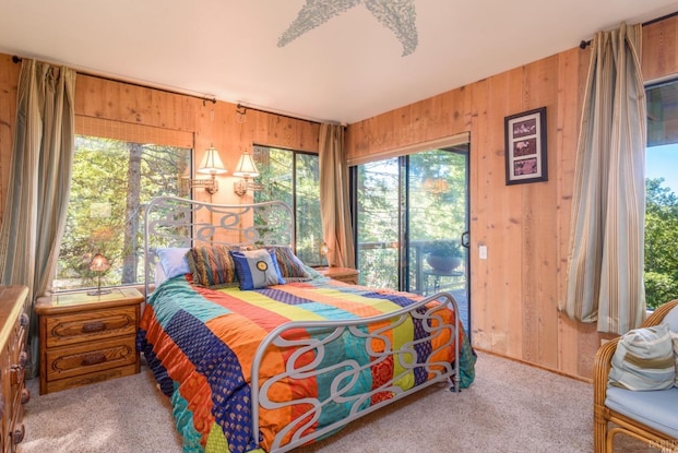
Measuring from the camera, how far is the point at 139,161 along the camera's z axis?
3.39m

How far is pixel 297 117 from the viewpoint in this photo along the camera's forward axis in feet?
14.2

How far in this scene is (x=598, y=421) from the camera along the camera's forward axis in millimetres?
1652

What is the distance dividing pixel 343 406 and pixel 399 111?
3239mm

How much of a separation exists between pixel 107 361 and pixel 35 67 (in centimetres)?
233

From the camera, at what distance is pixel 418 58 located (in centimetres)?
287

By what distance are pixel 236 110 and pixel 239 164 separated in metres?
0.62

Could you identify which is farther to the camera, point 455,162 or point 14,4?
point 455,162

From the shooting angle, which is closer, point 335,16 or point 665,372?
point 665,372

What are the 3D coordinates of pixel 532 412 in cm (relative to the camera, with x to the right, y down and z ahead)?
(119, 114, 221)

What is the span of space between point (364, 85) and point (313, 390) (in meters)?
2.78

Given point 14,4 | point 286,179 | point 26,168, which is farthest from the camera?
point 286,179

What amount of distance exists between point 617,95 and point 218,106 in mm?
3421

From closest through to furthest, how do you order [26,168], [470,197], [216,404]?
[216,404] < [26,168] < [470,197]

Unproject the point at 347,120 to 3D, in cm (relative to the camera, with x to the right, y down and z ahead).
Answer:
(11, -135, 458)

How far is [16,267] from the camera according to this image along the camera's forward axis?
8.74 ft

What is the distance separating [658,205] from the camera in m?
2.46

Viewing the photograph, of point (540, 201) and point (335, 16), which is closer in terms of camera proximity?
point (335, 16)

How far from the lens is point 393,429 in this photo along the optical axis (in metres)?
2.01

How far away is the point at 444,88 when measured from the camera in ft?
11.5

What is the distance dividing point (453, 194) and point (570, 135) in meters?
1.20

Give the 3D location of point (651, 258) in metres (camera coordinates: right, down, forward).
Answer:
(2.14, 0.22, 2.47)

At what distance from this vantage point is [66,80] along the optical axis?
2.89m
